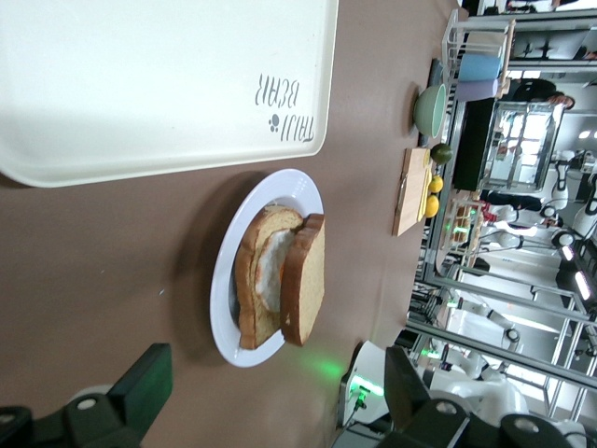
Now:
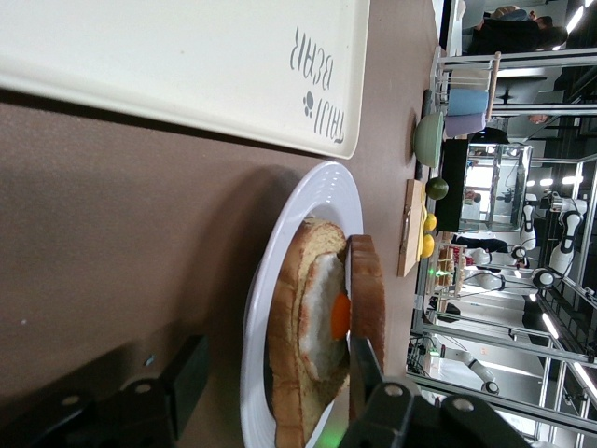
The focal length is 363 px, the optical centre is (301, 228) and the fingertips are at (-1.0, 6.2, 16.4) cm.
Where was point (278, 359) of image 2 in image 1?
[242, 296]
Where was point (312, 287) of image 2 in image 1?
[265, 253]
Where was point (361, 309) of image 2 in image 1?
[290, 271]
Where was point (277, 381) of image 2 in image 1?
[242, 309]
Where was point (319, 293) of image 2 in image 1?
[269, 257]
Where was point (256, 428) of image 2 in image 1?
[223, 333]
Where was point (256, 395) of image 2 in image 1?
[223, 314]
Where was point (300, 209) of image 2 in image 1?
[256, 204]
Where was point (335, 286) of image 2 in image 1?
[284, 252]
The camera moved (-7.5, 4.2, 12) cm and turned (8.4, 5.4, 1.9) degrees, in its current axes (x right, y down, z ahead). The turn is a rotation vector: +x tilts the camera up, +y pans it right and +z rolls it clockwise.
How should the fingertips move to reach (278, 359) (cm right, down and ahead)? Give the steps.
Same point in image 1: (242, 296)
Lens distortion: small
Without the rotation = (242, 296) rotated by (-8.4, -5.4, -1.9) degrees = (206, 358)
Disparity in x = 206 − 278 = -72 px
Pixels from centre = 206 − 301 = -95 px
Depth = (focal length × move right − pixels from centre × move ahead) ÷ disparity = (363 × (-7.5) − (-95) × 12) ÷ (-72) = (-2722.5 − (-1140)) ÷ (-72) = -1582.5 ÷ (-72) = 22.0 cm
Right of the camera = (x − centre x) × depth ÷ focal length = (278 − 301) × 22.0 ÷ 363 = -1.4 cm
Down from the camera = (y − centre y) × depth ÷ focal length = (359 − 228) × 22.0 ÷ 363 = 7.9 cm
Offset = (right, down, depth) − fingertips = (-1.4, 7.9, 22.0) − (-1.0, 6.2, 16.4) = (-0.4, 1.7, 5.6) cm
Would closing now pinch that exact spot? no
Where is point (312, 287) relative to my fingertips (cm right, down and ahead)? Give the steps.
Same point in image 1: (265, 253)
Lens distortion: small
Without the rotation = (265, 253) rotated by (-8.4, -5.4, -1.9) degrees = (231, 310)
Disparity in x = 231 − 312 = -81 px
Pixels from centre = 231 − 301 = -70 px
Depth = (focal length × move right − pixels from centre × move ahead) ÷ disparity = (363 × (-7.5) − (-70) × 12) ÷ (-81) = (-2722.5 − (-840)) ÷ (-81) = -1882.5 ÷ (-81) = 23.2 cm
Right of the camera = (x − centre x) × depth ÷ focal length = (312 − 301) × 23.2 ÷ 363 = 0.7 cm
Down from the camera = (y − centre y) × depth ÷ focal length = (287 − 228) × 23.2 ÷ 363 = 3.8 cm
Offset = (right, down, depth) − fingertips = (0.7, 3.8, 23.2) − (-1.0, 6.2, 16.4) = (1.7, -2.4, 6.8) cm
Would closing now pinch that exact spot? no
